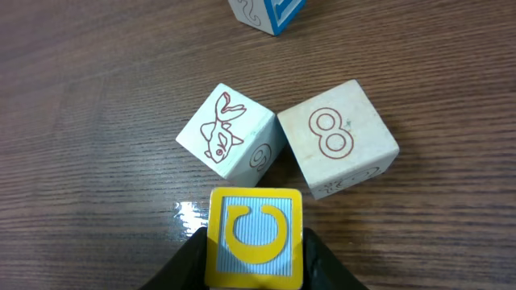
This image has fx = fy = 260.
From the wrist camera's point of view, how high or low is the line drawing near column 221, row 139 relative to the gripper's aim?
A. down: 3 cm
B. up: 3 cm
B

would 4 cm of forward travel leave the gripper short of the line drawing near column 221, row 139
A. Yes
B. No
B

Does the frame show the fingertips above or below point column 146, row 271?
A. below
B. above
B

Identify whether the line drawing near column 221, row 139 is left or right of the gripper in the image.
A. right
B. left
B

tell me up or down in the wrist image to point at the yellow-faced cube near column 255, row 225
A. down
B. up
B

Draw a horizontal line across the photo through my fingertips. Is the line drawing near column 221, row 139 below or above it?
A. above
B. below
A

